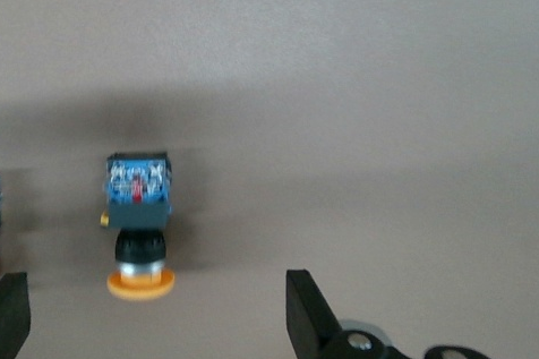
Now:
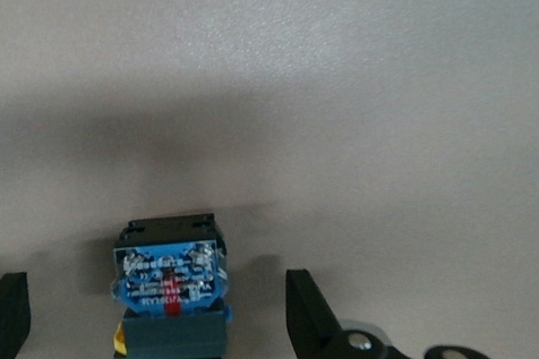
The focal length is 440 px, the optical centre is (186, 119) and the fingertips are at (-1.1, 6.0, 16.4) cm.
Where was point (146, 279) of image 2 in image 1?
[123, 180]
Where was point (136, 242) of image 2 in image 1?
[119, 158]
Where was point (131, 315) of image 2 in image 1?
[113, 202]
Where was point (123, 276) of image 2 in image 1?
[110, 178]
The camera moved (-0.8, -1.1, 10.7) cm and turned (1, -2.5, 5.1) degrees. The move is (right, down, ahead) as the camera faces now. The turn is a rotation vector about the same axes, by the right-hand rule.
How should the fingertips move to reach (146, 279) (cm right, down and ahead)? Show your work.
Match in image 1: (123, 180)
Lens distortion: small
With the camera's turn undone = (123, 180) rotated by (-1, 2.5, -5.1) degrees = (148, 192)
Parallax in y = 192 - 279 = -87 px
Pixels from centre = 192 - 119 = 73 px
Depth = (focal length × move down - pixels from centre × move ahead) / parallax = (440 × (-1.1) - 73 × 10.7) / (-87) = (-484 - 781.1) / (-87) = -1265.1 / (-87) = 14.5 cm
Right of the camera = (x - centre x) × depth / focal length = (146 - 186) × 14.5 / 440 = -1.3 cm
Down from the camera = (y - centre y) × depth / focal length = (279 - 119) × 14.5 / 440 = 5.3 cm
From the fingertips = (right, down, depth) - fingertips = (-1.3, 5.3, 14.5) - (-1.1, 6.0, 16.4) = (-0.2, -0.7, -1.9) cm
Between the fingers? yes
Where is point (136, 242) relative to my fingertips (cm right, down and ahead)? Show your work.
Match in image 1: (119, 158)
Lens distortion: small
With the camera's turn undone = (119, 158) rotated by (-1, 2.5, -5.1) degrees = (142, 170)
Parallax in y = 170 - 242 = -72 px
Pixels from centre = 170 - 119 = 51 px
Depth = (focal length × move down - pixels from centre × move ahead) / parallax = (440 × (-1.1) - 51 × 10.7) / (-72) = (-484 - 545.7) / (-72) = -1029.7 / (-72) = 14.3 cm
Right of the camera = (x - centre x) × depth / focal length = (136 - 186) × 14.3 / 440 = -1.6 cm
Down from the camera = (y - centre y) × depth / focal length = (242 - 119) × 14.3 / 440 = 4.0 cm
From the fingertips = (right, down, depth) - fingertips = (-1.6, 4.0, 14.3) - (-1.1, 6.0, 16.4) = (-0.5, -2.0, -2.1) cm
Between the fingers? no
